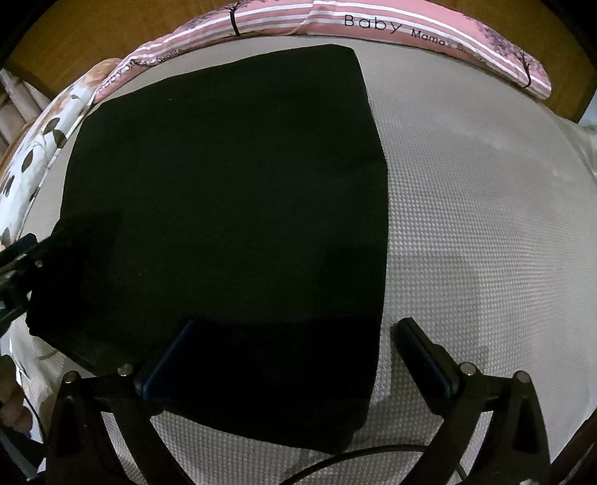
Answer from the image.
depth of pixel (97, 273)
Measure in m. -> 0.119
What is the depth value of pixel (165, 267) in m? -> 0.119
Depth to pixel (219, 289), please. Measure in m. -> 0.116
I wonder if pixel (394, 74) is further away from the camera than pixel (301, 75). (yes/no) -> Yes
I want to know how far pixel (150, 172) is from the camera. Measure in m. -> 0.132
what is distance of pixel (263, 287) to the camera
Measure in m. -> 0.116
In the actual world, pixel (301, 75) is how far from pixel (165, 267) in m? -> 0.150
